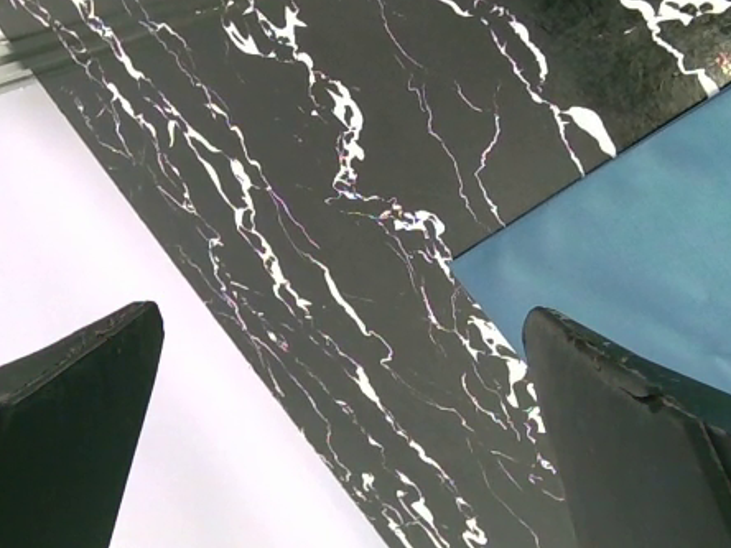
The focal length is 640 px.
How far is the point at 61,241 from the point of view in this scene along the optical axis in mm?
528

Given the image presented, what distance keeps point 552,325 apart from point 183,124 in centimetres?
33.9

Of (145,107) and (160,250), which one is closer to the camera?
(145,107)

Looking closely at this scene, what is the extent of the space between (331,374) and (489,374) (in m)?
0.133

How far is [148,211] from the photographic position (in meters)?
0.496

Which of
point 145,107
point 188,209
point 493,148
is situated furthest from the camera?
point 188,209

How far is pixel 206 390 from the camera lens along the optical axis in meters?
0.555

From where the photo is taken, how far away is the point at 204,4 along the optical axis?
347 millimetres

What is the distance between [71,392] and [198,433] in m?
0.463

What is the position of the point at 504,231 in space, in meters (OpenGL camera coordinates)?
(0.066, 0.021, -0.305)

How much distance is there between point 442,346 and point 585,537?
258 mm

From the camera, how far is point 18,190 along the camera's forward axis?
52.0 cm

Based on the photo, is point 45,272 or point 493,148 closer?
point 493,148

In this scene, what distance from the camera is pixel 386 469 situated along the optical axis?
0.475 meters

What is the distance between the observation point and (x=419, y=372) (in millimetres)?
397

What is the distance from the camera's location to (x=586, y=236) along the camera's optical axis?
28.0 centimetres

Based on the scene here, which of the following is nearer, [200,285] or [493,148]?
[493,148]

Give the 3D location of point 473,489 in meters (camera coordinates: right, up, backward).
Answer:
(0.069, -0.138, -0.424)

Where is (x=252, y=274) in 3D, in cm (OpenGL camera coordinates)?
(-8.0, 0.0, -45.3)

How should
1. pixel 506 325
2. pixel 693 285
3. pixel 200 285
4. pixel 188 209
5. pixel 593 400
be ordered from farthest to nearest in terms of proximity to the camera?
pixel 200 285, pixel 188 209, pixel 506 325, pixel 693 285, pixel 593 400

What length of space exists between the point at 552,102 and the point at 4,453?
0.235 meters

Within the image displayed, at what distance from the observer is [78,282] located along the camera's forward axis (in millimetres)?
525

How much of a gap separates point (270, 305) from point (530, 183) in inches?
9.16
